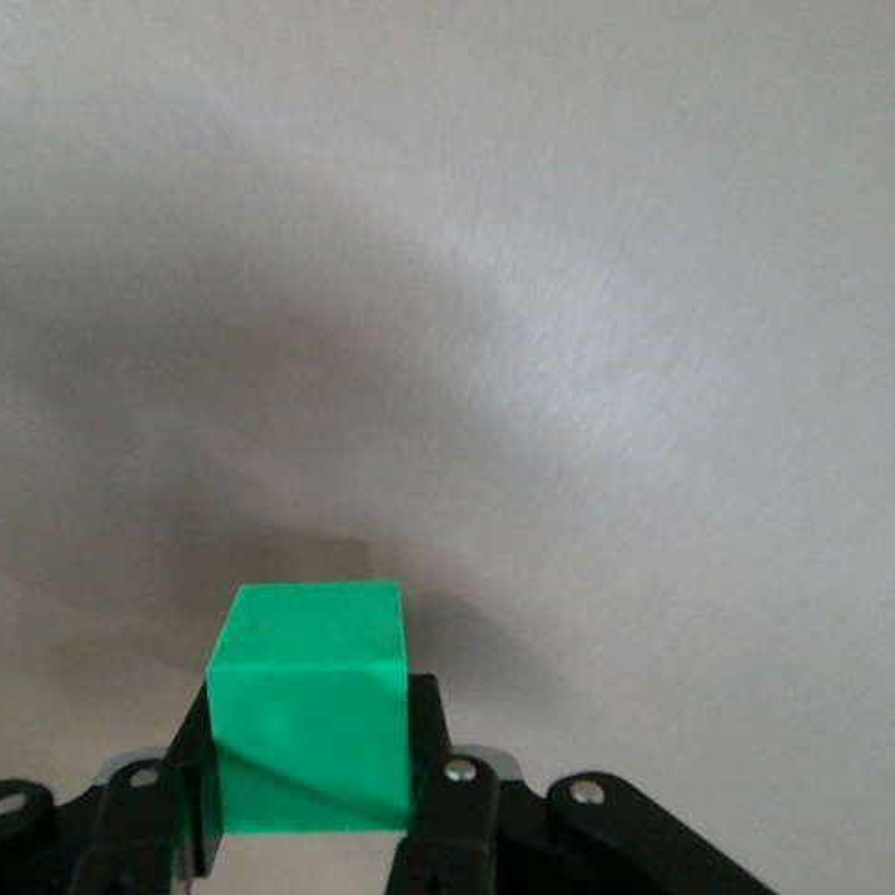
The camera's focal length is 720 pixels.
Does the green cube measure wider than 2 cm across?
Yep
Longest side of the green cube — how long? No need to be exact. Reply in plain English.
At full length, the green cube measures close to 5 cm.
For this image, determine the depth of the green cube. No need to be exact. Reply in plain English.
The camera sees the green cube at a depth of 12 cm.
